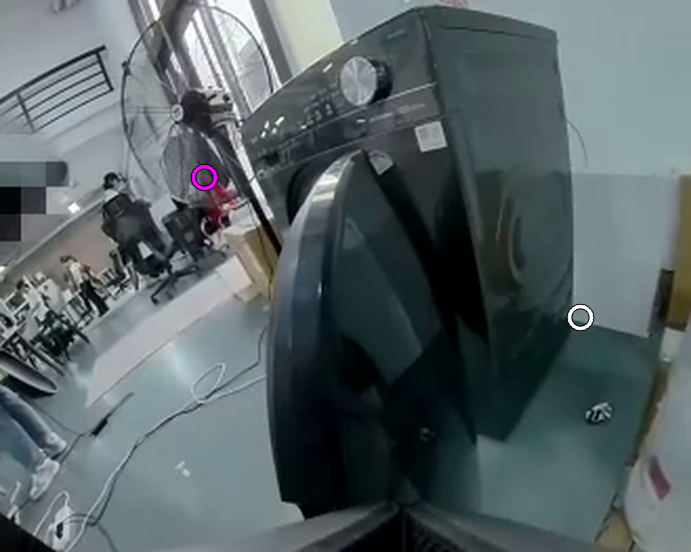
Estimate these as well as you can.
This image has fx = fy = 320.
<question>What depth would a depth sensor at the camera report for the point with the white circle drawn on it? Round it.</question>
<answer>0.8 metres</answer>
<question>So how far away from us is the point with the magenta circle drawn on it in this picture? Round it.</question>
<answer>3.2 metres</answer>
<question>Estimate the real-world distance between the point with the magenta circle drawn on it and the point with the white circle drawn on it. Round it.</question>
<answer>3.4 metres</answer>
